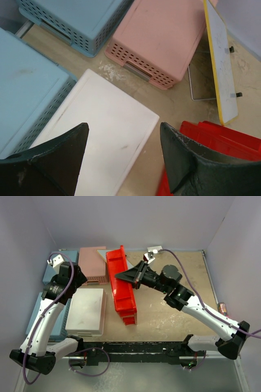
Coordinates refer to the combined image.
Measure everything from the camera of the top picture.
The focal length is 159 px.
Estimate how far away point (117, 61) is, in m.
0.424
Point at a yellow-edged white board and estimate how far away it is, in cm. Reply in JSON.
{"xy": [218, 61], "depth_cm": 36.3}
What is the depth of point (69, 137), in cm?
10.1
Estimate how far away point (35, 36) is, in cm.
38.2
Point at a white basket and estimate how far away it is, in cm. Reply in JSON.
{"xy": [97, 135], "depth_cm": 31.8}
